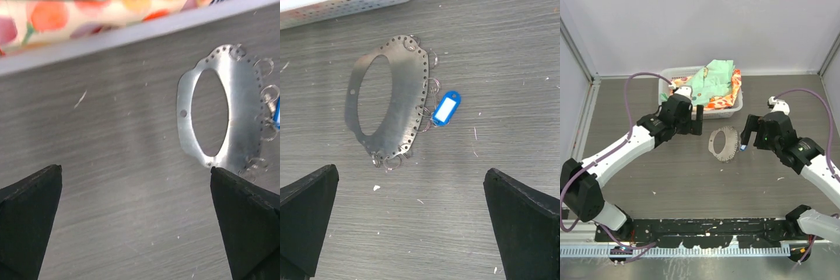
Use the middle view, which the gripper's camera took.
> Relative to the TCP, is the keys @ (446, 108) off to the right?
Yes.
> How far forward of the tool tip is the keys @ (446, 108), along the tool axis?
Close to 0.158 metres.
